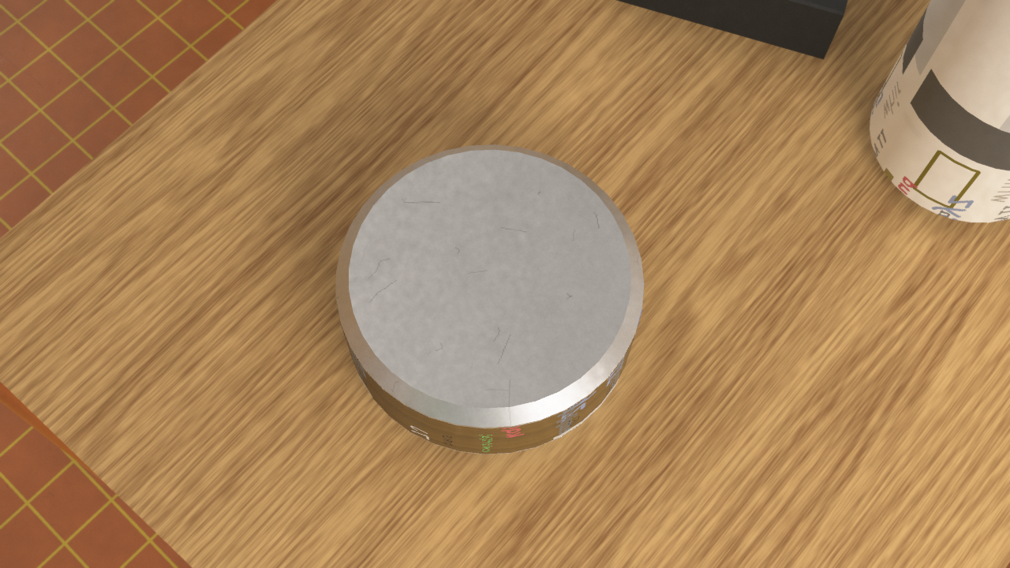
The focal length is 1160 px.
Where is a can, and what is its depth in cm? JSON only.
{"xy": [489, 297], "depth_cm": 31.3}
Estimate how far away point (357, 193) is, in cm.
36.5
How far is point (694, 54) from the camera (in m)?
0.387
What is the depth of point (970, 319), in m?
0.350
